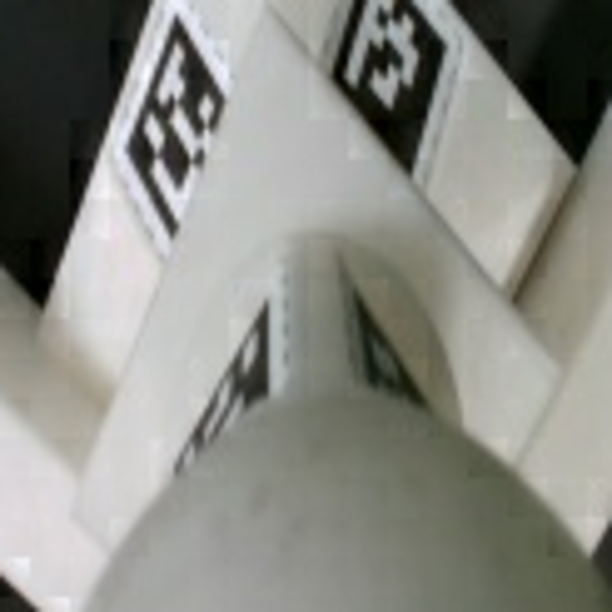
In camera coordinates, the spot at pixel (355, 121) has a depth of 4.6 in.
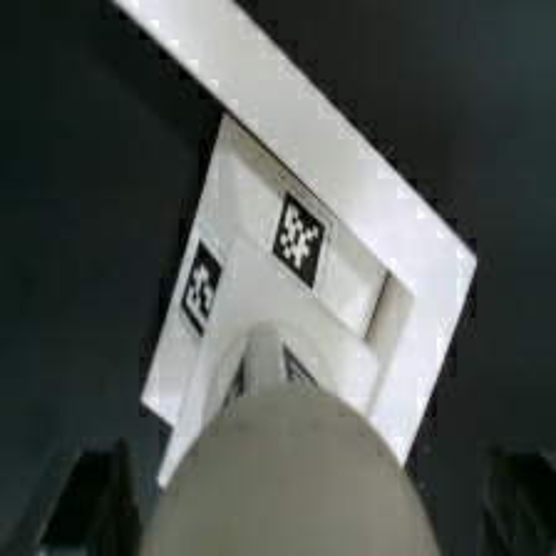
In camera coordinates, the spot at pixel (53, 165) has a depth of 6.9 in.
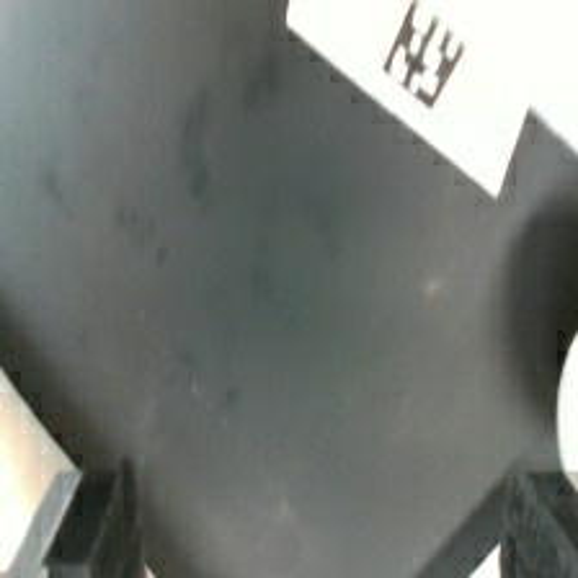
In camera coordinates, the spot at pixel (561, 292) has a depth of 6.9 in.
